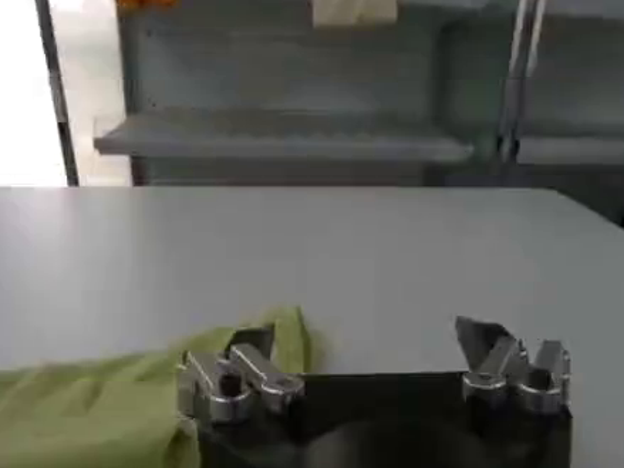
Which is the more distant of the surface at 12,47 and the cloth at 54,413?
The surface at 12,47 is the farther one.
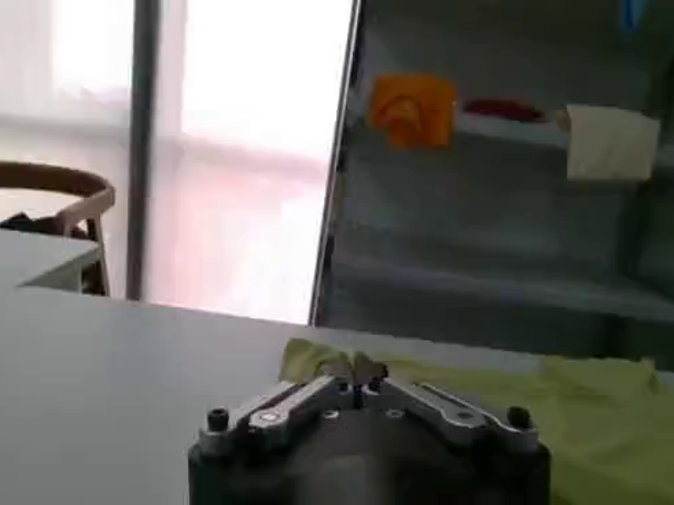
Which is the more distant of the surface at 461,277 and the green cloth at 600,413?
The surface at 461,277 is the farther one.
